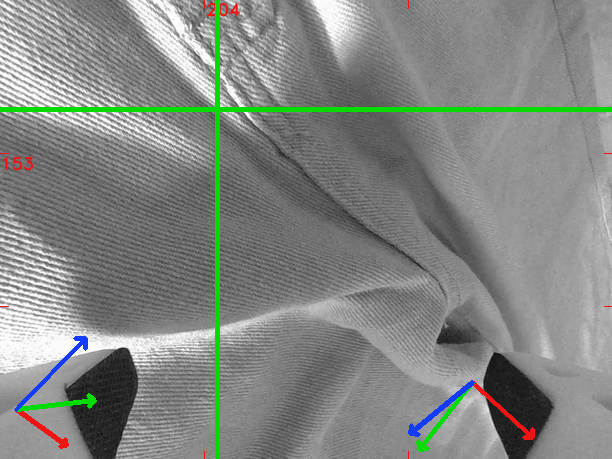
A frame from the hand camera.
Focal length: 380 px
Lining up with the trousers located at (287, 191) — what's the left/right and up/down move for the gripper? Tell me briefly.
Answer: Just 0.9 cm left and 1.7 cm up.
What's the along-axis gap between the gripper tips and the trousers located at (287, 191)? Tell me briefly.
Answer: 5.8 cm more.
